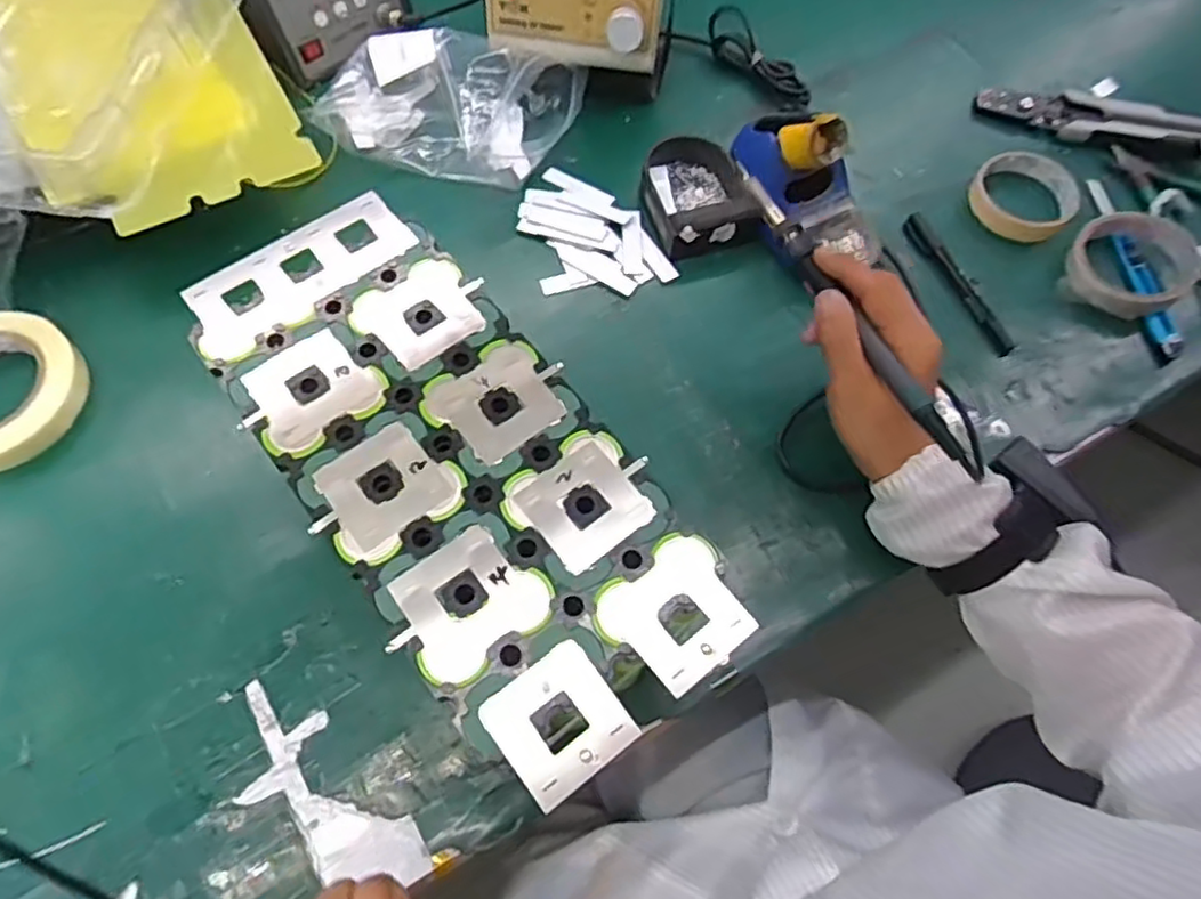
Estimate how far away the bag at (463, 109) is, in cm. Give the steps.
Edges: (336, 74), (565, 133)
Actual size ≈ 19.6 cm
Size in pixels = √((565 - 336)² + (133 - 74)²) = 236 px
Focal length ≈ 740 px
Depth = focal length · actual size / size in pixels = 740 · 19.6 / 236 = 61.5 cm
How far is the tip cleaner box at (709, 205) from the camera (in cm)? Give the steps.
Edges: (673, 137), (707, 252)
Actual size ≈ 9.8 cm
Size in pixels = √((707 - 673)² + (252 - 137)²) = 120 px
Depth = focal length · actual size / size in pixels = 740 · 9.8 / 120 = 60.4 cm
